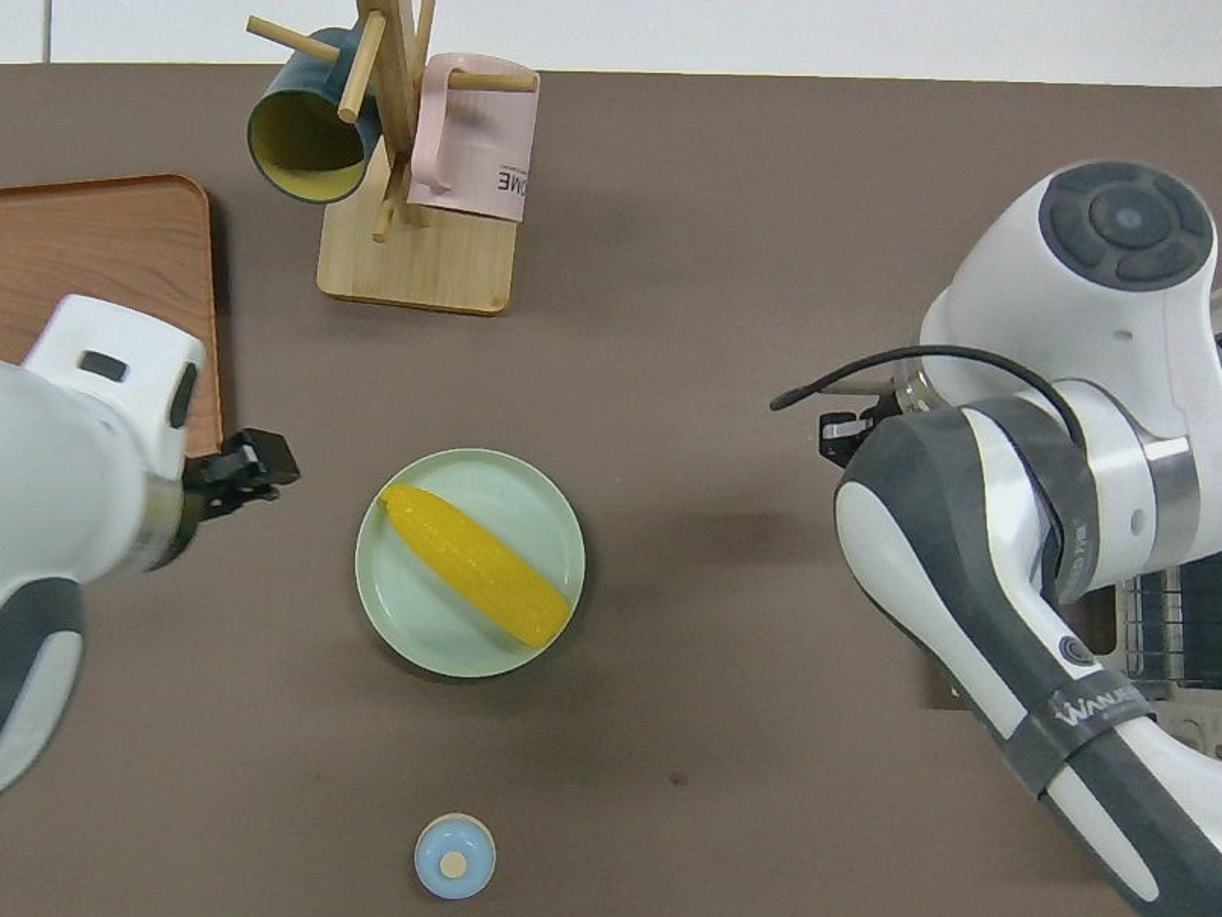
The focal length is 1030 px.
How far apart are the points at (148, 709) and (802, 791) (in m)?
0.535
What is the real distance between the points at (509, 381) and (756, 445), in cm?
21.3
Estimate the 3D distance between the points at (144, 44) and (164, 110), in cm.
6.3
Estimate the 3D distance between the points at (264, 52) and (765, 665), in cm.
66.5
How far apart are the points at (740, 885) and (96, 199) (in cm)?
78.0
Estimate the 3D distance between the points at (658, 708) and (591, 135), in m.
0.487
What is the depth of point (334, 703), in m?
0.842
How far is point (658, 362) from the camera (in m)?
0.872
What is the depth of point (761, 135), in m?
0.886
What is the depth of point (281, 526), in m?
0.853
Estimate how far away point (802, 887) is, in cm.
83.2
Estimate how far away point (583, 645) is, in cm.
84.5
